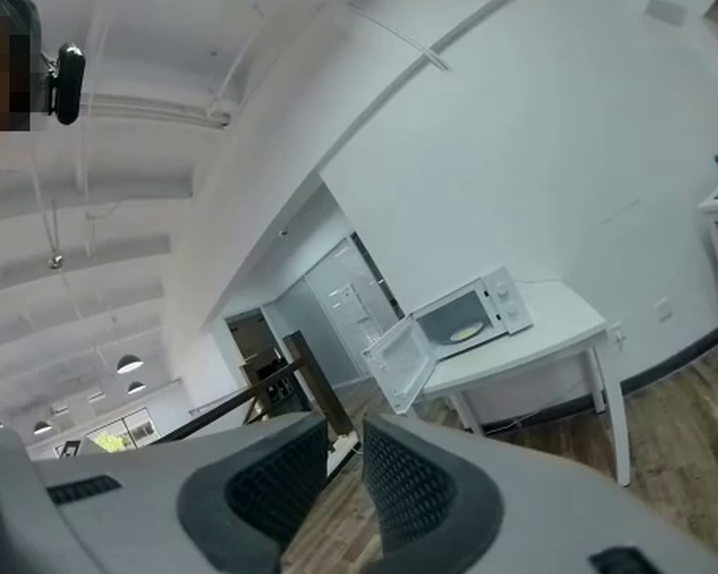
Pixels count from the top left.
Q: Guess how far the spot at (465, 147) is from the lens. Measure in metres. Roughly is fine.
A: Around 1.09 metres.
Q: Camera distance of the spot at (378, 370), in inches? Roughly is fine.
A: Maybe 29 inches.
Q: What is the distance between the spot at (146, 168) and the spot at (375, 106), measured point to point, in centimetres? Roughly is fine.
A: Straight line: 262 centimetres.
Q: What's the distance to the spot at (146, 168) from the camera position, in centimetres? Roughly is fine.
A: The depth is 198 centimetres.
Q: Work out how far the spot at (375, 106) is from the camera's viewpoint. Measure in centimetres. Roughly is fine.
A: Somewhere near 127 centimetres.
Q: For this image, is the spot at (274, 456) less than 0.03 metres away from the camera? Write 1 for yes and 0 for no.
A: 0
